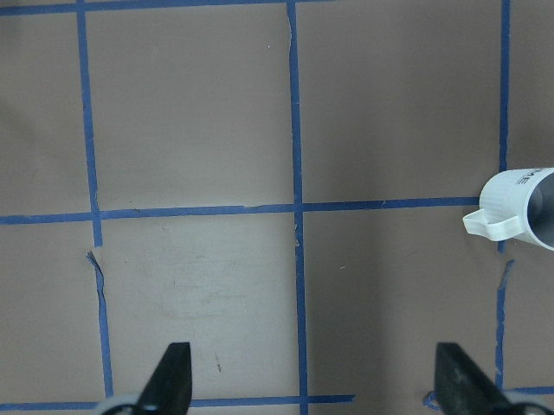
pixel (387, 393) z distance from camera ... 49.4 centimetres
pixel (427, 277) z distance from camera ... 48.0 centimetres
pixel (479, 59) z distance from camera ... 45.7 centimetres
pixel (20, 250) z distance from camera ... 48.1 centimetres
pixel (357, 259) z distance from camera ... 47.9 centimetres
